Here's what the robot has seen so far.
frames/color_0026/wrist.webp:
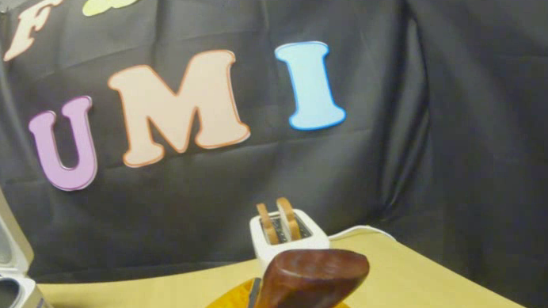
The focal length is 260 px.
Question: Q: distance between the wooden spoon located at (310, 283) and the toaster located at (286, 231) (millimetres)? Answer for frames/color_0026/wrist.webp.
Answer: 396

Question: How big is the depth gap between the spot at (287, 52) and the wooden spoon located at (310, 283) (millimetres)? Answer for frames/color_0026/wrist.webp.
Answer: 642

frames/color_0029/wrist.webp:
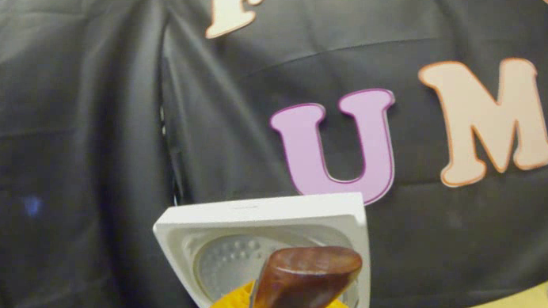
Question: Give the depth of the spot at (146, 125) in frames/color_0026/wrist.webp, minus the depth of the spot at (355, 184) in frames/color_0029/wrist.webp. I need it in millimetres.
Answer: 89

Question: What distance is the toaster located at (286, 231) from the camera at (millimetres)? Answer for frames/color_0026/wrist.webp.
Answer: 438

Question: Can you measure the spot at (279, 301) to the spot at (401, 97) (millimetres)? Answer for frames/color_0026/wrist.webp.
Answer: 827

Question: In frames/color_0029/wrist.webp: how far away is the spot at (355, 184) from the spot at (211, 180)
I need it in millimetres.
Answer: 343

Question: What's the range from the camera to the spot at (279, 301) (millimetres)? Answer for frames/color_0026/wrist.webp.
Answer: 64

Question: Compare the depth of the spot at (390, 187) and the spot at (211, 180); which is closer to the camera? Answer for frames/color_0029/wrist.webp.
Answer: spot at (390, 187)

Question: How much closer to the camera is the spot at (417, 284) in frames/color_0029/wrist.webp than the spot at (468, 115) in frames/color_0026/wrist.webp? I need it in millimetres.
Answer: 162

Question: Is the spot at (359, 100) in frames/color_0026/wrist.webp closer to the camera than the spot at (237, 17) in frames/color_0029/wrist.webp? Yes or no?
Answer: No.

